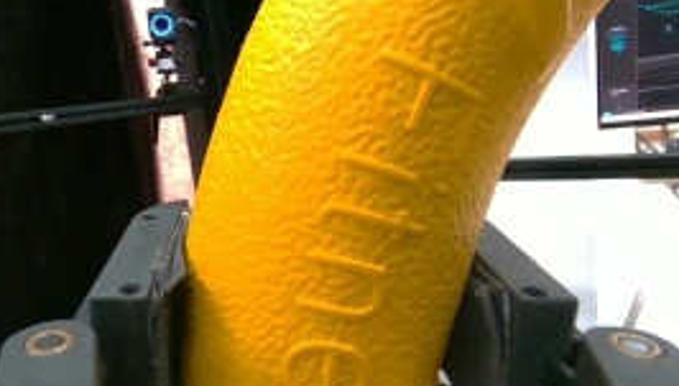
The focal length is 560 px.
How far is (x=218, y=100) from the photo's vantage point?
148.1 centimetres

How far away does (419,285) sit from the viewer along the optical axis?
2.95 inches

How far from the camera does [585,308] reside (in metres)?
1.638

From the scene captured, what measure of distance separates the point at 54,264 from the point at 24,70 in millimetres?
444

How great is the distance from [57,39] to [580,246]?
1449 millimetres

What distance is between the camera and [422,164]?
0.071 meters

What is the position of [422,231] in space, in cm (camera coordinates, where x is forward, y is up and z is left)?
(7.3, -0.5, -1.0)

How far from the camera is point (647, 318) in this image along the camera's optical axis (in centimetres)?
211.4

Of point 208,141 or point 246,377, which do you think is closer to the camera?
point 246,377

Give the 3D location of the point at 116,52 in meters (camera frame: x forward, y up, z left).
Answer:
(1.339, 0.353, 0.559)

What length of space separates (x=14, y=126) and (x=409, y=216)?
3.901ft

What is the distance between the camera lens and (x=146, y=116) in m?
1.428

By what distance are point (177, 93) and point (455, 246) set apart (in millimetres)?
1473

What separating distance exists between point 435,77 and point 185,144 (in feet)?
5.075

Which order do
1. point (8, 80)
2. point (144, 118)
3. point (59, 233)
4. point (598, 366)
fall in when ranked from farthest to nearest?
point (144, 118), point (59, 233), point (8, 80), point (598, 366)

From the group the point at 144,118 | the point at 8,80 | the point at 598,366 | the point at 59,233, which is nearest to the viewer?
the point at 598,366

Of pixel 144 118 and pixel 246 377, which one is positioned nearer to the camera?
pixel 246 377

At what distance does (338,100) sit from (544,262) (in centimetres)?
170.9

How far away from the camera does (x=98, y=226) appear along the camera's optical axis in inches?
51.54

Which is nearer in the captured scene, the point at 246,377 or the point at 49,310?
the point at 246,377

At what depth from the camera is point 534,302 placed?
7.5cm

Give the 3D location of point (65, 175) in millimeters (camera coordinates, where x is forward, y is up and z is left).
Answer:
(1223, 43, 640)

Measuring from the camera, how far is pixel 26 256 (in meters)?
1.152
